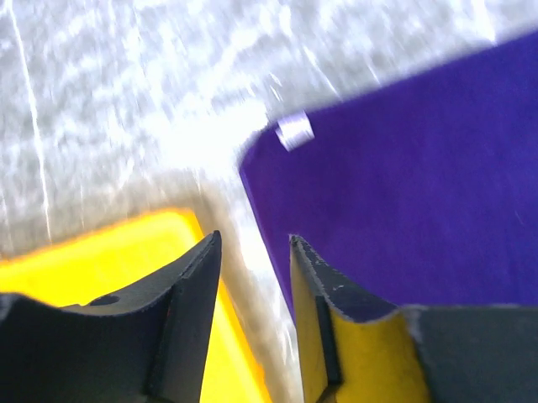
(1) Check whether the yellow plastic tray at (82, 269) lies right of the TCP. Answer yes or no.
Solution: No.
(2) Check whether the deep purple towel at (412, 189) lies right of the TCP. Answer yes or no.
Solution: Yes.
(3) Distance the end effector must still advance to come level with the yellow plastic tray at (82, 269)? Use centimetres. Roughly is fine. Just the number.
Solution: 7
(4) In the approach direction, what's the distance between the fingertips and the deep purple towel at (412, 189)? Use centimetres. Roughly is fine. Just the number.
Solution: 11
